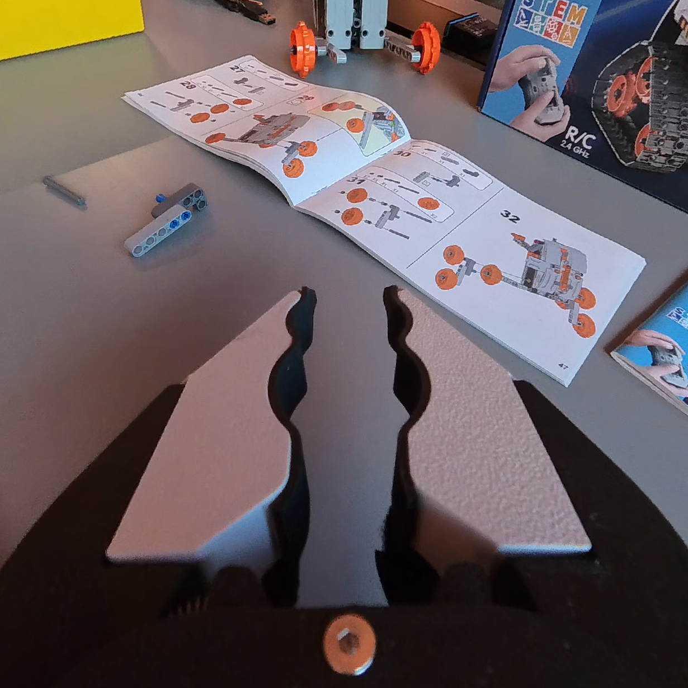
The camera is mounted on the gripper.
**Question:** How far apart, point to point, are pixel (478,445) and pixel (69,397), in m?
**Answer:** 0.179m

**Question:** How far apart, point to point, are pixel (533,391) and pixel (309,304), in m?
**Answer:** 0.066m

**Question:** How far apart, point to point, are pixel (258,308) and pixel (430,517), in m?
**Answer:** 0.175m

**Question:** how far away is pixel (478,445) from the camera in this shot
(in m)
**Answer:** 0.080m

**Question:** Does pixel (258,308) lie beyond 0.57m of the camera?
**Answer:** no

**Question:** depth of pixel (69,397)
(in m)
**Answer:** 0.193m

**Question:** Please report the distance between the lens and pixel (336,278). (in m)
**Answer:** 0.246m

**Question:** Which is nearer to us in this shot, pixel (533,391) or pixel (309,304)?
**Answer:** pixel (533,391)

